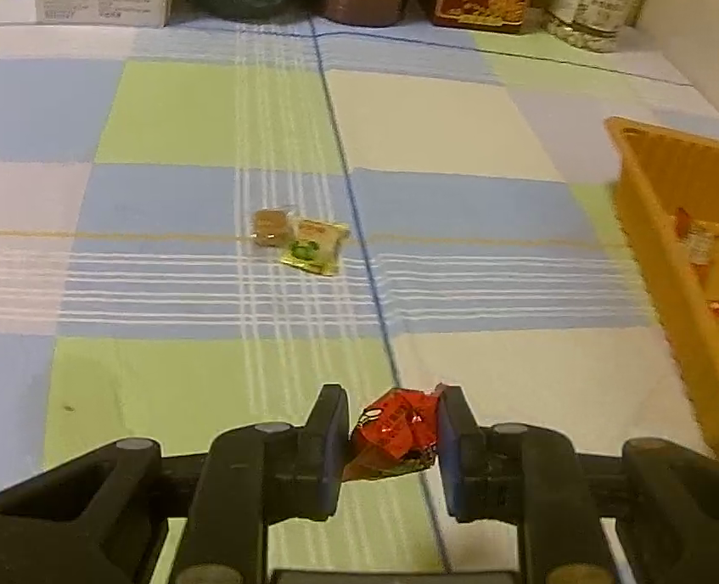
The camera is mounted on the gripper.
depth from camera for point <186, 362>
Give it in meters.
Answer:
0.309
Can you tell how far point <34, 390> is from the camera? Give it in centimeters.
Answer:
27.7
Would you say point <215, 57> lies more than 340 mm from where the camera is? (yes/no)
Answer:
yes
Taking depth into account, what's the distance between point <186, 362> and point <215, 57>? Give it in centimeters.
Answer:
31.8
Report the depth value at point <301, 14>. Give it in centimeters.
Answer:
60.2
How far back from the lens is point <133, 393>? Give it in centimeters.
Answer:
29.0
